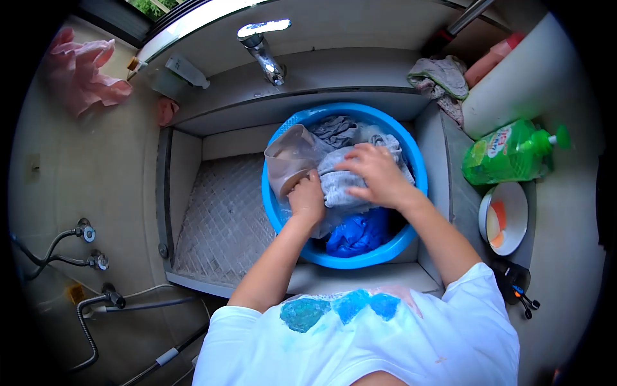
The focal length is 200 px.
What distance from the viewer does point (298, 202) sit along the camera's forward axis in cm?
42.5

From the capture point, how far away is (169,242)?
474 millimetres

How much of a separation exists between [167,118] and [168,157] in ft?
0.405

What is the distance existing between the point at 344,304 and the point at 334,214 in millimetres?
222

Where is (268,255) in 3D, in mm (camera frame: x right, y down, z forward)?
(-77, 100, 338)

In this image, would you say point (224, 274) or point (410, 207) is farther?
point (224, 274)

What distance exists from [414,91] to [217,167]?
61.8cm

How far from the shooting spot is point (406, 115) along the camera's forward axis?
1.698 ft

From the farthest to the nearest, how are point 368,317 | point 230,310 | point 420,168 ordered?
point 420,168, point 230,310, point 368,317

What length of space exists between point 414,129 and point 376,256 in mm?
408

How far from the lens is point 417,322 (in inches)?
7.19

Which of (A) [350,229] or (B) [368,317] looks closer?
(B) [368,317]

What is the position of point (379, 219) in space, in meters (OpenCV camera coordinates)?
(0.149, 0.045, 0.415)

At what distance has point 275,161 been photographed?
432 millimetres

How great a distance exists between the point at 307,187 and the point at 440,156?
1.051 feet

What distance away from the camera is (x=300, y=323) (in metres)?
0.215

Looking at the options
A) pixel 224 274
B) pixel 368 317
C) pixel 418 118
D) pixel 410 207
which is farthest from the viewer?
pixel 418 118

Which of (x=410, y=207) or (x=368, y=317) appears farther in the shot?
(x=410, y=207)

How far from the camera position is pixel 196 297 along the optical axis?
1.911 ft

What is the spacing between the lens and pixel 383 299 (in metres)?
0.242

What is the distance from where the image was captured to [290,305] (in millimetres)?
260

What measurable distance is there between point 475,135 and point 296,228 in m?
0.436

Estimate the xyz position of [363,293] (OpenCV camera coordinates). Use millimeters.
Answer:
(86, 154, 291)
